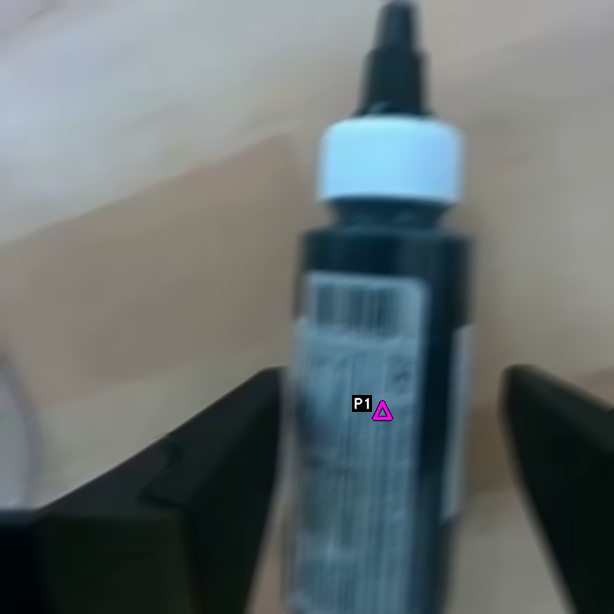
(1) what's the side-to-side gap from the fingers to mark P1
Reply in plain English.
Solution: The left-right offset of mark P1 with respect to the end effector is 0.5 cm to the left.
